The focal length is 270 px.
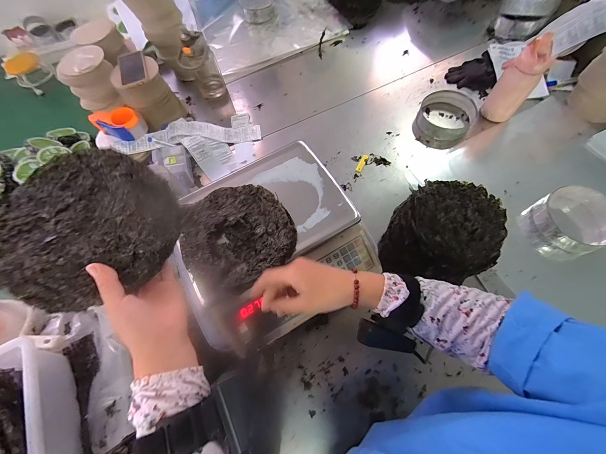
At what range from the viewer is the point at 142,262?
1.038ft

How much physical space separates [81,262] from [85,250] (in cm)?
1.5

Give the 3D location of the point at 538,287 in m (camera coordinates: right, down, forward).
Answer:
(1.181, 0.302, 1.331)

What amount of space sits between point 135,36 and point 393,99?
4.614 ft

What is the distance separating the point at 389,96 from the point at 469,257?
809 mm

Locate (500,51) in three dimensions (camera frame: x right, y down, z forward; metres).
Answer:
(0.815, -0.724, 1.096)

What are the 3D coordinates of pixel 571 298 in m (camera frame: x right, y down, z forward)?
(1.284, 0.344, 1.272)

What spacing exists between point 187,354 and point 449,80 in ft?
4.242

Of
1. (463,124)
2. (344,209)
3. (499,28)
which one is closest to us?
(344,209)

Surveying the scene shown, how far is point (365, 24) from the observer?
1.282 meters

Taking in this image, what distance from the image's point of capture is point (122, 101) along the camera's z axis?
3.250 ft

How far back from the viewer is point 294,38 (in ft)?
4.155

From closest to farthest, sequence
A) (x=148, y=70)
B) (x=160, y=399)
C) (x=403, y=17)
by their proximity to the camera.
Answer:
(x=160, y=399)
(x=148, y=70)
(x=403, y=17)

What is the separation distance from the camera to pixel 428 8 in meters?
1.287

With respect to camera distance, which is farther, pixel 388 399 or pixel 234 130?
pixel 234 130

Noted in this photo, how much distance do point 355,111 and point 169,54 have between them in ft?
2.515

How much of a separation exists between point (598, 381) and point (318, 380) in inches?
21.66

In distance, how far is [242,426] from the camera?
1.989ft

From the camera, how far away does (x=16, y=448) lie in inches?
15.49

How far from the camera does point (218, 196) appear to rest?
508 millimetres

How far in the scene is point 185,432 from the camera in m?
0.245

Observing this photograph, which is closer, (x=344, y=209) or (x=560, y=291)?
(x=344, y=209)

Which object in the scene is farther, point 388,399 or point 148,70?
point 148,70
